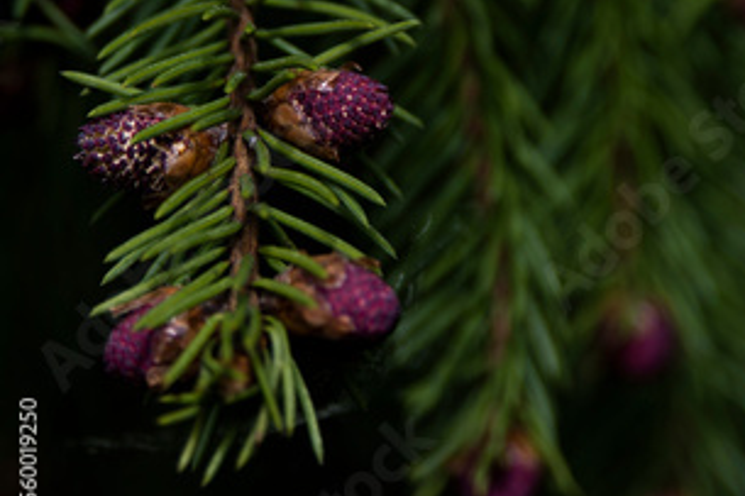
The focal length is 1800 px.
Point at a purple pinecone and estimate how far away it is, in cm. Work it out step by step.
Pixel: (145, 155)
Opposite edges: (79, 145), (213, 155)
Apparent span = sqrt((213 - 79)^2 + (155 - 145)^2) = 134 px
Physical span ≈ 1.9 cm
Distance = focal length * physical span / apparent span = 1800 * 1.9 / 134 = 25.5 cm
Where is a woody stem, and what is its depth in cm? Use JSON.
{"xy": [243, 79], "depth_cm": 25.4}
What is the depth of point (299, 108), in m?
0.251
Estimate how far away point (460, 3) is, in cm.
33.5
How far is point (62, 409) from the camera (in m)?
0.377
